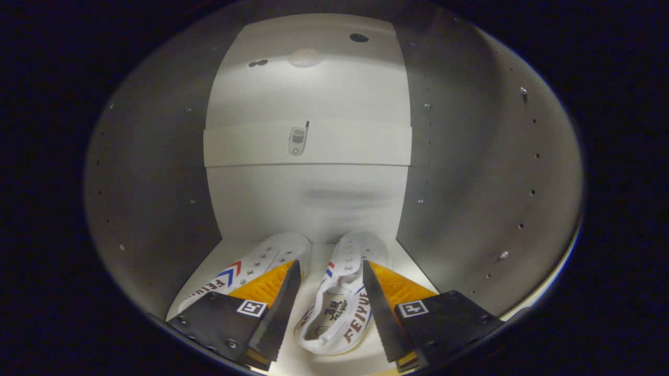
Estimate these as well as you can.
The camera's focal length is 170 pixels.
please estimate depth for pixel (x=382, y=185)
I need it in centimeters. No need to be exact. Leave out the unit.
28
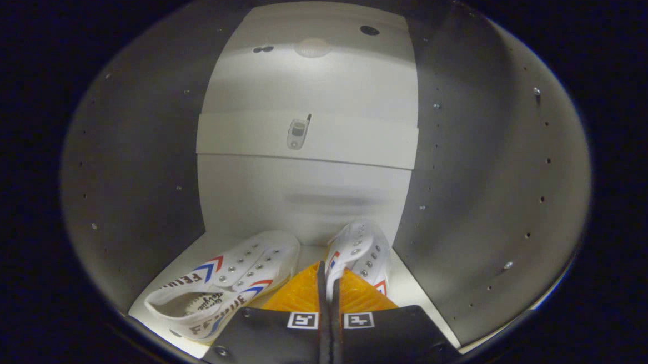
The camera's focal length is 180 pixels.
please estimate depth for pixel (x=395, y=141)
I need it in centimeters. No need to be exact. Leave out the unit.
26
